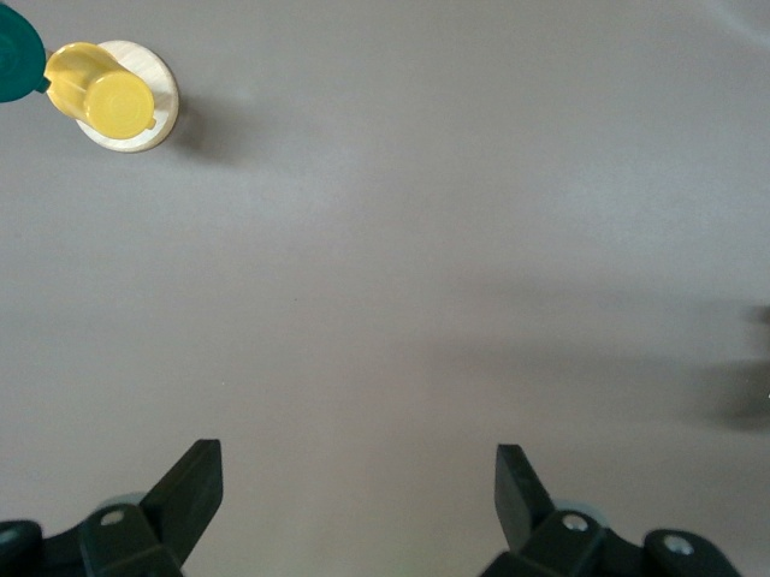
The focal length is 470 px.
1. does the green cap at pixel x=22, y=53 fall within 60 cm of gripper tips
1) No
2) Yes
2
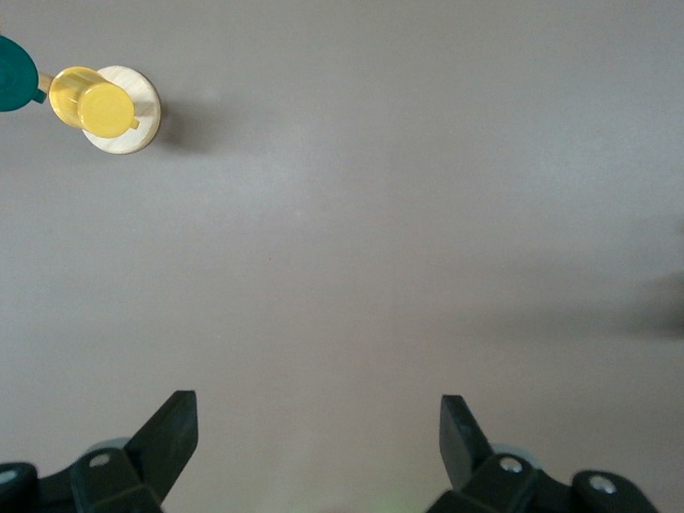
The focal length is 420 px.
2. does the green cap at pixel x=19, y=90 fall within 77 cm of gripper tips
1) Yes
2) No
1
